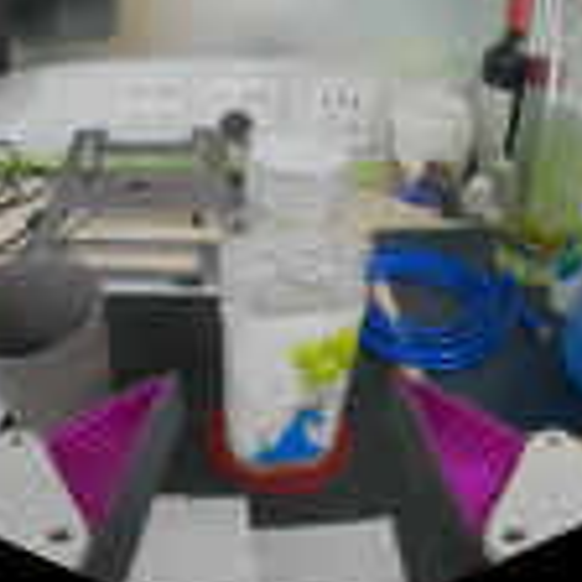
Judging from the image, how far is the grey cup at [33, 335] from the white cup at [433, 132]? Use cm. 41 centimetres
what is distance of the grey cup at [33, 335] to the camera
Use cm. 25 centimetres
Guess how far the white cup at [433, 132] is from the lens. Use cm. 43 centimetres
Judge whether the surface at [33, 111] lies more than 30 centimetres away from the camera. yes
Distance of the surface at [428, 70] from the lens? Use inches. 20 inches
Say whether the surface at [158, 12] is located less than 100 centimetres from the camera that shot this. yes
